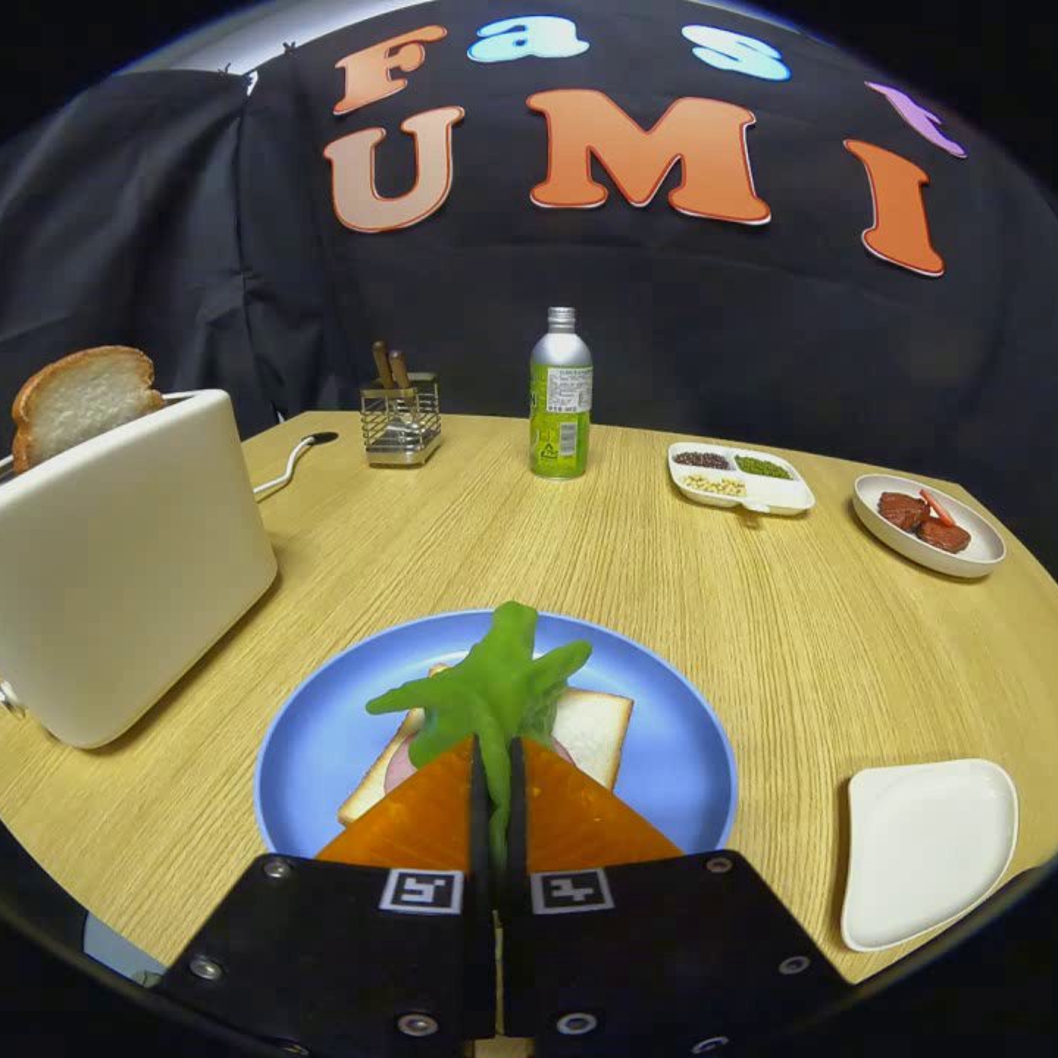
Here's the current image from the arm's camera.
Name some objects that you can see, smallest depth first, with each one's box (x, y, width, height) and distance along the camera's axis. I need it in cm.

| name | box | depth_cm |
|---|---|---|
| blue plate | [256, 610, 482, 248] | 18.4 |
| toasted bread slice | [338, 686, 295, 140] | 19.8 |
| red-brown food piece | [877, 492, 52, 40] | 37.6 |
| white divided tray | [667, 442, 149, 74] | 44.0 |
| green bottle | [529, 307, 65, 172] | 44.2 |
| metal wire basket | [360, 372, 81, 94] | 52.8 |

